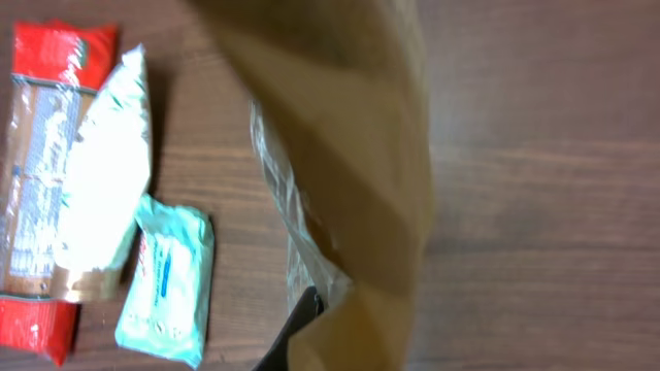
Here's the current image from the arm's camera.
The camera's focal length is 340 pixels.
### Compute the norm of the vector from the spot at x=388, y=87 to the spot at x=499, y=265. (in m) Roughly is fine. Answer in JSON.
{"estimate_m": 0.16}

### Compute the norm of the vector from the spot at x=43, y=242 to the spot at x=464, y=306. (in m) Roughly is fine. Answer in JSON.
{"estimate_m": 0.35}

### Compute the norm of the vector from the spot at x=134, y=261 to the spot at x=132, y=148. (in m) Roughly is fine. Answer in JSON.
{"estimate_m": 0.10}

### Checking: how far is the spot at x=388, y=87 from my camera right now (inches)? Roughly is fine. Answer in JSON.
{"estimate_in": 10}

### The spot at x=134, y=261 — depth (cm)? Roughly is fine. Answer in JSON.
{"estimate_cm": 30}

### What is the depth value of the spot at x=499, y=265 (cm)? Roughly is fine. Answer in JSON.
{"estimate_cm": 25}

